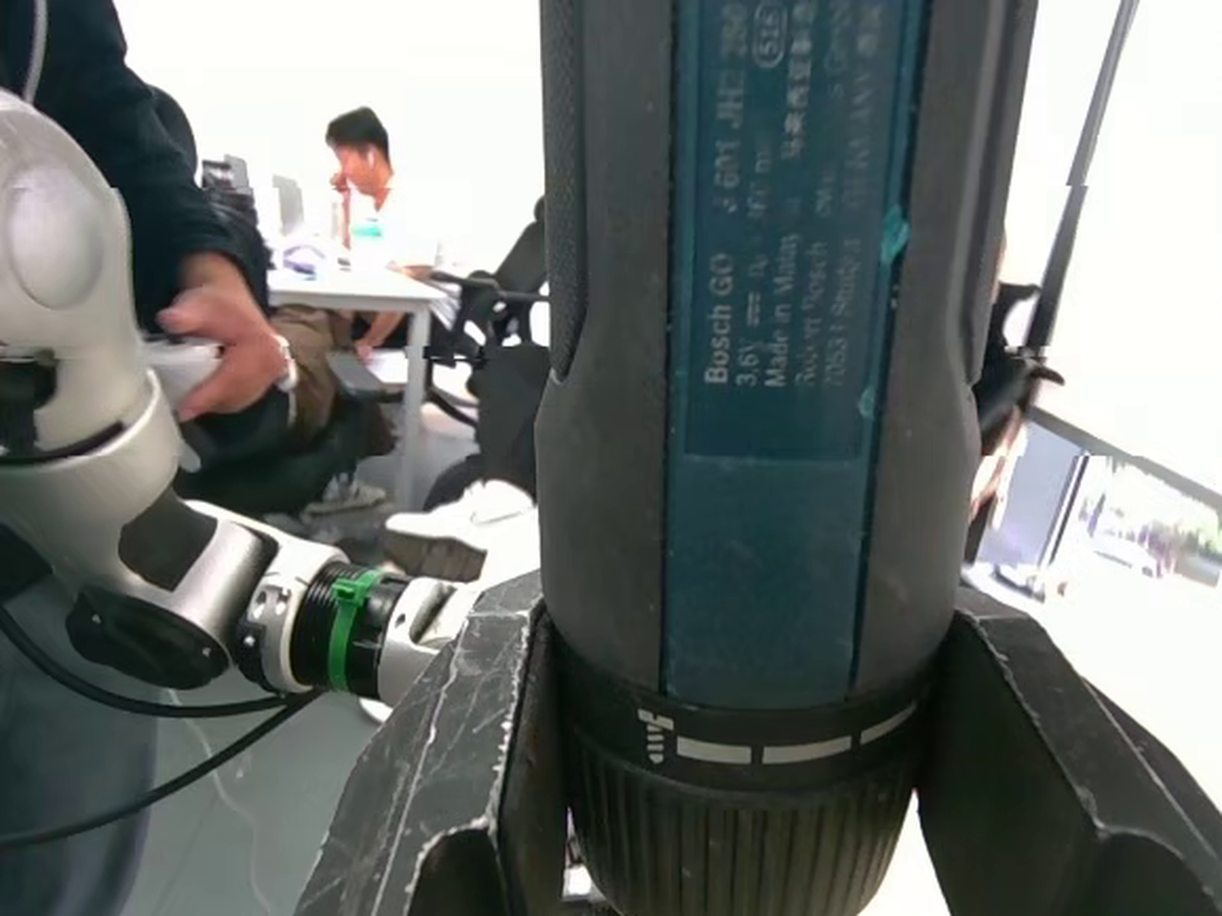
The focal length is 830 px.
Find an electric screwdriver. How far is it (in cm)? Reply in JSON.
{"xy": [781, 169], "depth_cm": 5.7}
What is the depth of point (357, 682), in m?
0.346
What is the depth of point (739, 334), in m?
0.060
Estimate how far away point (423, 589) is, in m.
0.361
